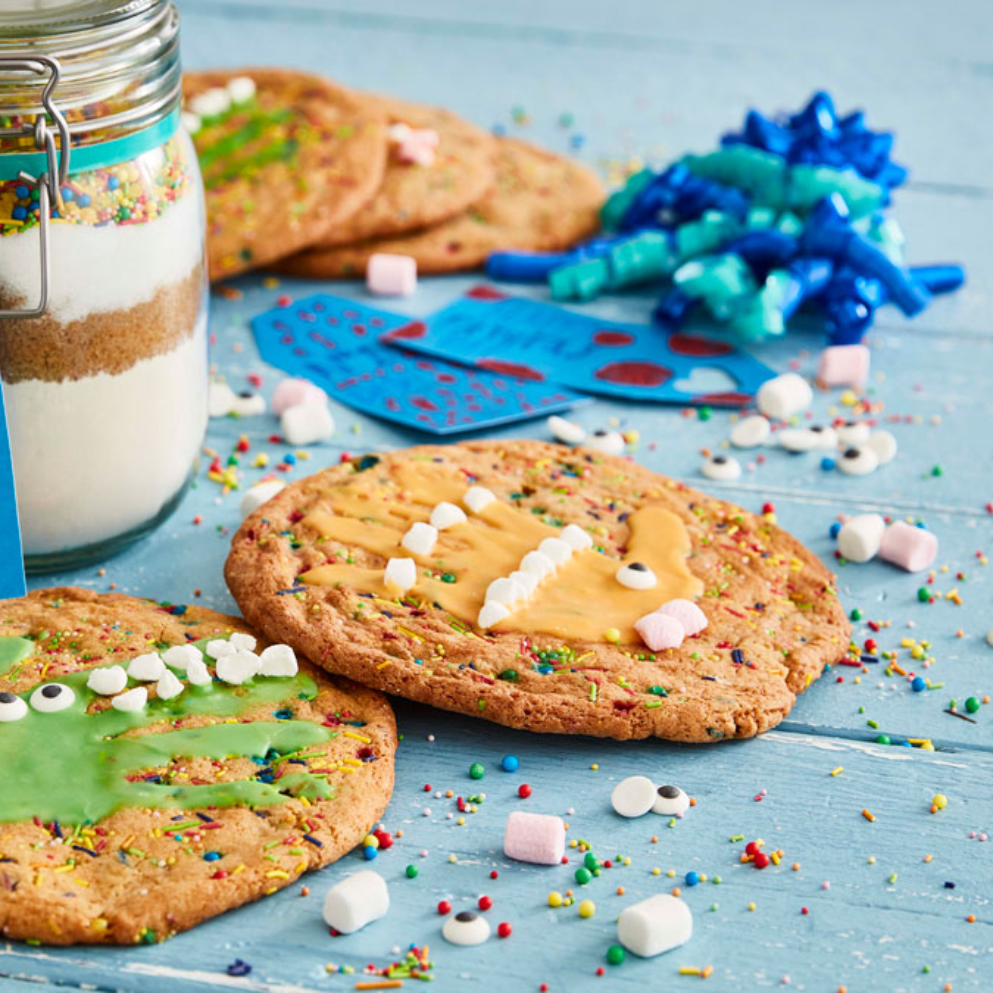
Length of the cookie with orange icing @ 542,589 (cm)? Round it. Approx. 18 centimetres
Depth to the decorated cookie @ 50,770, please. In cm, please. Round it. Approx. 64 centimetres
